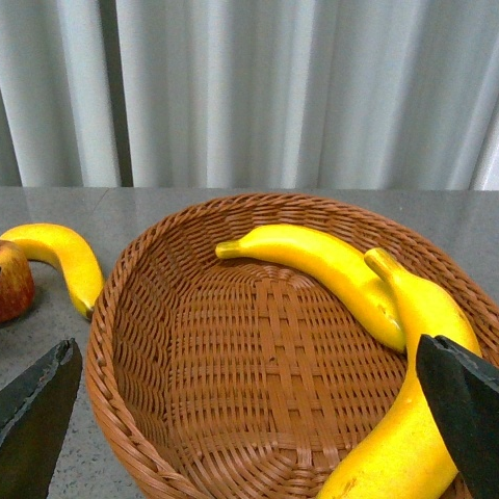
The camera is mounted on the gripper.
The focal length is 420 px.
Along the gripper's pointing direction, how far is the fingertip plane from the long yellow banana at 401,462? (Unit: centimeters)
3.6 centimeters

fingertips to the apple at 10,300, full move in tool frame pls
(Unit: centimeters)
left: 16.4 centimeters; down: 13.1 centimeters; forward: 19.5 centimeters

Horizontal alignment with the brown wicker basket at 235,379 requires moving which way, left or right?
right

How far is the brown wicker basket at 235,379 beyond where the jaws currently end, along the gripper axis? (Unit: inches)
4.9 inches

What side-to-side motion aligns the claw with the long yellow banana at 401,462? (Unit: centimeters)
right: 8.0 centimeters

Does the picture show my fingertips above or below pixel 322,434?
above

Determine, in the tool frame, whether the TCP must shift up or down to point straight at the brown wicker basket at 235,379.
down

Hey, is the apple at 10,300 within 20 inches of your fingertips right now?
yes

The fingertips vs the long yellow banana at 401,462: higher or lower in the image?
higher

